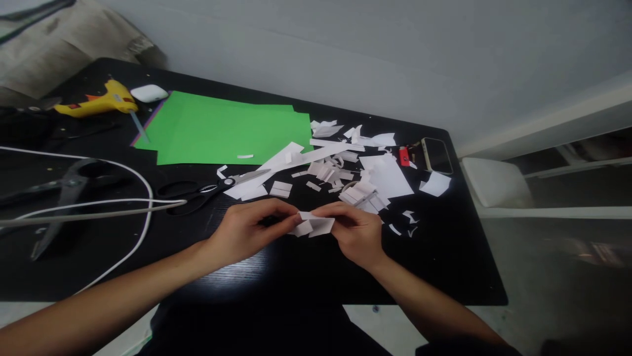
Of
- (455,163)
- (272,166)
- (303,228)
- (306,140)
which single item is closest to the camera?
(303,228)

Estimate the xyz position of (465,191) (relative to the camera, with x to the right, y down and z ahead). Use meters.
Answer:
(0.413, 0.049, 0.413)

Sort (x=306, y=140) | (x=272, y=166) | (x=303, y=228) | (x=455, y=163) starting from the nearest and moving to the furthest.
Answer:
1. (x=303, y=228)
2. (x=272, y=166)
3. (x=306, y=140)
4. (x=455, y=163)

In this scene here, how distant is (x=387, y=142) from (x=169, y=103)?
0.546 m

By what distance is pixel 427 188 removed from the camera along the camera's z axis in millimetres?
393

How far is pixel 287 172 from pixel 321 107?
0.906 feet

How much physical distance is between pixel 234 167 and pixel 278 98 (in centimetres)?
28.1

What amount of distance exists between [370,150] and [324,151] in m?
0.135

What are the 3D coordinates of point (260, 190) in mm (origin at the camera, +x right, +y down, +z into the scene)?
(-93, 34, 301)

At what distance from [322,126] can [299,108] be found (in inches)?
4.76

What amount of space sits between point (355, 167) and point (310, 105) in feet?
0.841

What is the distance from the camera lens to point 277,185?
317 mm

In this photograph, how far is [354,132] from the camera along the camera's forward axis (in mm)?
404

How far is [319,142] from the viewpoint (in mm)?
390

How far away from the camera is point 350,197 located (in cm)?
31.3

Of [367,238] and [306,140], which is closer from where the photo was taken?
[367,238]

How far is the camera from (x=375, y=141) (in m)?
0.426

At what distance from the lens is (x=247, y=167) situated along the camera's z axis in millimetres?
328

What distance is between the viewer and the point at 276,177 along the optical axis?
32.7 cm

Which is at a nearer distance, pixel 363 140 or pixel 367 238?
pixel 367 238

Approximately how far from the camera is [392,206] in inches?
14.04

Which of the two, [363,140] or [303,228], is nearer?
[303,228]

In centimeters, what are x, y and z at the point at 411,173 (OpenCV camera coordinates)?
(27.2, -1.2, 41.5)
